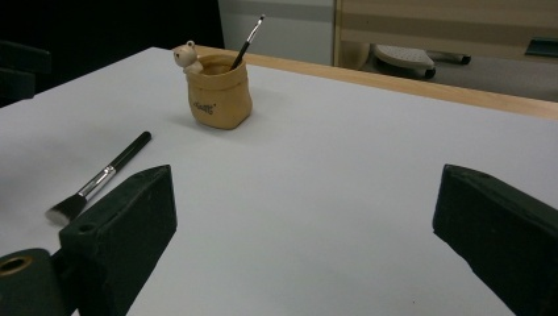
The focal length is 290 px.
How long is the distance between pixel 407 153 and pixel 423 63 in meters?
1.69

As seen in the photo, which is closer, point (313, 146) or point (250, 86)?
point (313, 146)

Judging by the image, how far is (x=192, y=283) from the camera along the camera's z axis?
0.713ft

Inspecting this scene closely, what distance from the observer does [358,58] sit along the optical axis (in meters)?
1.87

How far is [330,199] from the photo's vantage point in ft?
0.90

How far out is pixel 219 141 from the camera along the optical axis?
360 millimetres

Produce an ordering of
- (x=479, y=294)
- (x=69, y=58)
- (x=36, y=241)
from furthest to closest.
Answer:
(x=69, y=58) > (x=36, y=241) > (x=479, y=294)

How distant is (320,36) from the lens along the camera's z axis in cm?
150.2

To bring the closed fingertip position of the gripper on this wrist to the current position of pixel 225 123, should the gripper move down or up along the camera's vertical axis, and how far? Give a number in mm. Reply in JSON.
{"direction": "up", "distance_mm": 51}

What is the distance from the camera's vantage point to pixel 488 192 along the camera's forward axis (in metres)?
0.07

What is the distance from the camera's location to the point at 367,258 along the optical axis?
22.3 centimetres

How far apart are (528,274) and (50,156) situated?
0.46 m

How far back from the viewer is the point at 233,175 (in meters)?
0.31

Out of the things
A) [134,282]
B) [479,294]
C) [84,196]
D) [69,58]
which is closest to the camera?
[134,282]

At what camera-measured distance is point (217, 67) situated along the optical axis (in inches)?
15.27

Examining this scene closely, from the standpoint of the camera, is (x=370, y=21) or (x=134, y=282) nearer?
(x=134, y=282)

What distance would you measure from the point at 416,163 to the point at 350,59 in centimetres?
158.7

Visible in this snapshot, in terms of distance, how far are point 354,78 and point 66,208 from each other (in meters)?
0.46

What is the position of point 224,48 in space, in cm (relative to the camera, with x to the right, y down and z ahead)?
(-32.1, -64.9, 169.2)

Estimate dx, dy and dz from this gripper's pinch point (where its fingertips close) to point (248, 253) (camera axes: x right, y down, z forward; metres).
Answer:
(-0.034, 0.072, 0.122)

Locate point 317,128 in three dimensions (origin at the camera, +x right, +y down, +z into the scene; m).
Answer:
(0.051, -0.037, 0.368)

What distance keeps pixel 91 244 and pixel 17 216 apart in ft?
1.06

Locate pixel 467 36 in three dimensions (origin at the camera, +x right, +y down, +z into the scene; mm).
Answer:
(816, -523, 1222)

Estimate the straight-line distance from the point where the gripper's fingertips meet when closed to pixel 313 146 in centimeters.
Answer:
22.9

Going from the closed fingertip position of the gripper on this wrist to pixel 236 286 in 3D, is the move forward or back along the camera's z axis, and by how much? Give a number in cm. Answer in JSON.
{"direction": "forward", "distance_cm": 10.1}

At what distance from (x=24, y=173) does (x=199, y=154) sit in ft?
0.69

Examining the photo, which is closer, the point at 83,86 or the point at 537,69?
the point at 83,86
